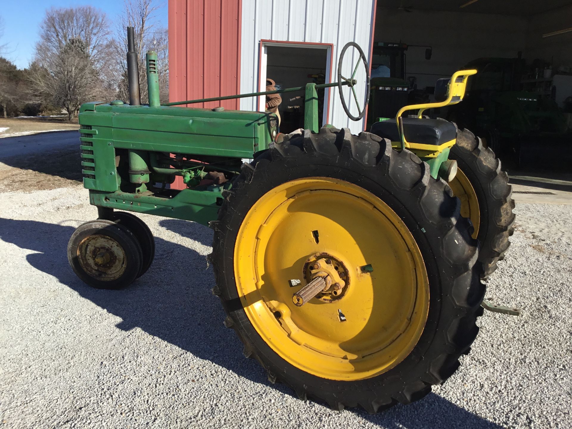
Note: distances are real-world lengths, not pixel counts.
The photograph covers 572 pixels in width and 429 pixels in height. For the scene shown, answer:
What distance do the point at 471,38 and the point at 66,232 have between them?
1763 cm

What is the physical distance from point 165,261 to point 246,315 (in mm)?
1982

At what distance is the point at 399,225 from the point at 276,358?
905 mm

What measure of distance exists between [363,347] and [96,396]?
4.46ft

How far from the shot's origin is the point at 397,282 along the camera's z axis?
2014 millimetres

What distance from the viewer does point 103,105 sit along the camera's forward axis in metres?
3.42

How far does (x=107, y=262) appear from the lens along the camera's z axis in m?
3.32

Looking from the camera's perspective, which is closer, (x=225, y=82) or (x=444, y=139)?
(x=444, y=139)

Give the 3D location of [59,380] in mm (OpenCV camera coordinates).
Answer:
(-1199, 882, 2318)

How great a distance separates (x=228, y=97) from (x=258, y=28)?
150 inches

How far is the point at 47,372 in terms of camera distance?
2389mm

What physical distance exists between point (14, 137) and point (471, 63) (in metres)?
15.5

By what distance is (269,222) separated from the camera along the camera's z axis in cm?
221

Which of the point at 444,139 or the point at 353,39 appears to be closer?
the point at 444,139

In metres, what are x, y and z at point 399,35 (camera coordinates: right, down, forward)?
(4.41, -6.97, 17.08)

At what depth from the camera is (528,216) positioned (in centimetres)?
586

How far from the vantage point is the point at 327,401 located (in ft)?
6.70

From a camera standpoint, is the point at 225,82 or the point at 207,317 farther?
the point at 225,82

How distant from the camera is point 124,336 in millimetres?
2748

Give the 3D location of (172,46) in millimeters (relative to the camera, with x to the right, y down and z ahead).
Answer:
(-1745, -2581, 6715)

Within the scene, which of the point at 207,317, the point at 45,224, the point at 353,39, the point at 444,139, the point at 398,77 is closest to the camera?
the point at 444,139

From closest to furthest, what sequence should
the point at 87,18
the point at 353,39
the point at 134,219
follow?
1. the point at 134,219
2. the point at 353,39
3. the point at 87,18

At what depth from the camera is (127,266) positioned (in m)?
3.31
